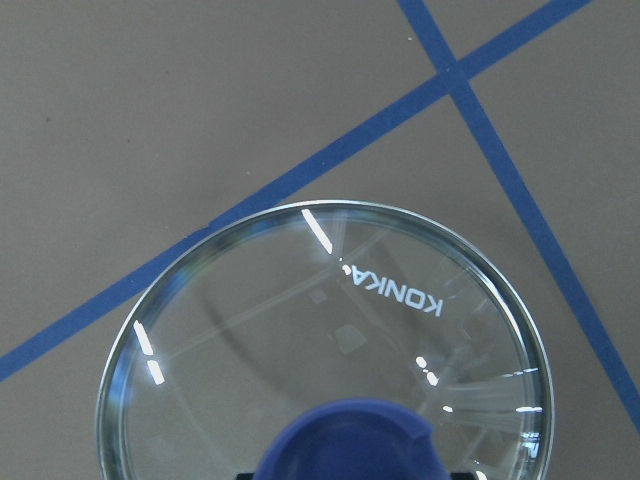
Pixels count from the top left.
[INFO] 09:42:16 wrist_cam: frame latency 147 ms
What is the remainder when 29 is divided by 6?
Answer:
5
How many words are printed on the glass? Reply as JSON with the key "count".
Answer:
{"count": 1}
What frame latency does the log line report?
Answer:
147 ms
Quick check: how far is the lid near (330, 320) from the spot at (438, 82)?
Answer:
123 mm
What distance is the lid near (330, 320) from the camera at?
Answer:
225 mm
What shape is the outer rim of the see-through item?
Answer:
The rim is round.
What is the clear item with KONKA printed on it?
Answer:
A glass lid
